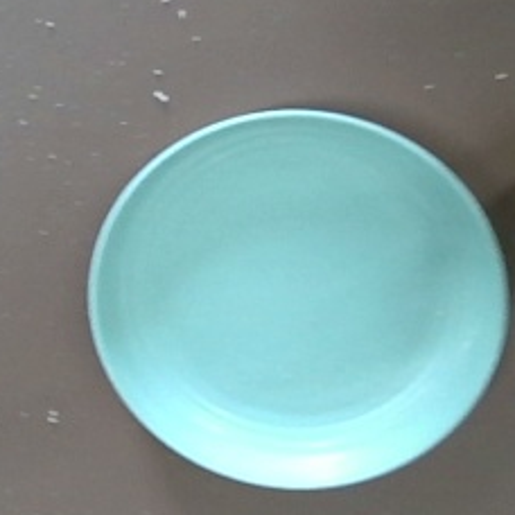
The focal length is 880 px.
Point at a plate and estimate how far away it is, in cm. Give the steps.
Position in the image: (301, 287)
Opposite edges: (89, 300), (507, 300)
Apparent size = 507 - 89 = 418 px
True size ≈ 19.9 cm
Distance from the camera = focal length * true size / apparent size = 880 * 19.9 / 418 = 41.9 cm
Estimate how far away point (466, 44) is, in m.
0.39
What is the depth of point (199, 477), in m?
0.49
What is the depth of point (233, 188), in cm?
41.6
